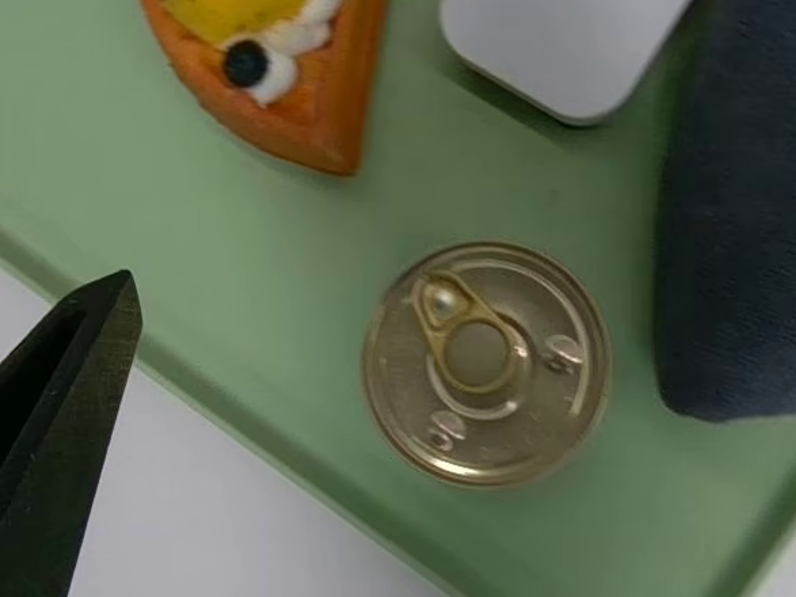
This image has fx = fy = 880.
**Question:** Check whether the width of the tin can is under 3 centimetres.
**Answer:** No

**Question:** What distance is the tin can from the camera at (cm)? Answer in a sentence.
**Answer:** The tin can sits about 23.5 centimetres away.

